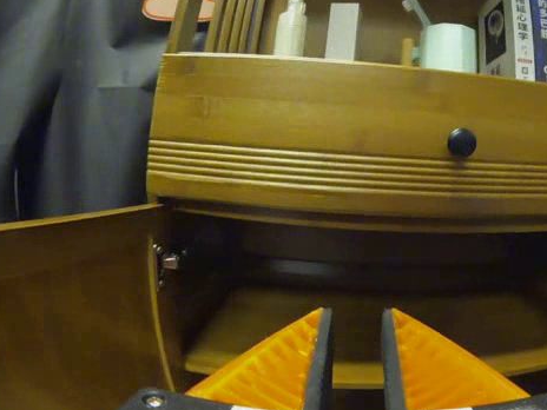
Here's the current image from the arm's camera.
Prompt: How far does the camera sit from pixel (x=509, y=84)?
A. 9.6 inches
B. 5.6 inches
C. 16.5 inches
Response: A.

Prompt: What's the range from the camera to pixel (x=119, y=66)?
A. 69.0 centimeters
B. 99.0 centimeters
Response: A.

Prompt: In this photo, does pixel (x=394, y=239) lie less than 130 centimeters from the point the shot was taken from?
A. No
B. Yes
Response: B.

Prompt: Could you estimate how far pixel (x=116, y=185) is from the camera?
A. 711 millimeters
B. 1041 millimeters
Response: A.

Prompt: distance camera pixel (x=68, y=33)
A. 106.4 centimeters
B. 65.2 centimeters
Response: B.

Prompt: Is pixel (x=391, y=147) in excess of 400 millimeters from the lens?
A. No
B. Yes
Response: A.

